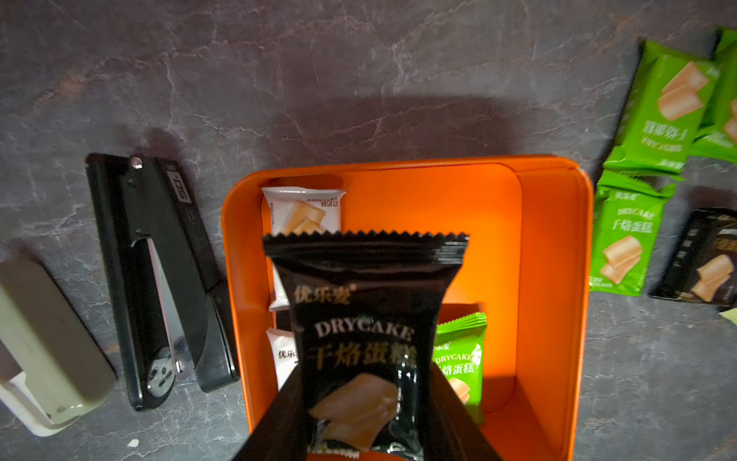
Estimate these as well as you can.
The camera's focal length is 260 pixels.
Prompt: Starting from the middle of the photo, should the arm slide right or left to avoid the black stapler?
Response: right

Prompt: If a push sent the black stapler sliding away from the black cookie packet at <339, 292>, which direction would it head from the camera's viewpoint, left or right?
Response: left

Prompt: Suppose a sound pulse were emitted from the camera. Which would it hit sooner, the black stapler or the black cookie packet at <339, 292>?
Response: the black cookie packet

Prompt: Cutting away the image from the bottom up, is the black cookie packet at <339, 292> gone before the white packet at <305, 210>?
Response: yes

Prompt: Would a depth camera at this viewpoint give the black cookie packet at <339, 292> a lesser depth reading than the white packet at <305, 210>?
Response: yes

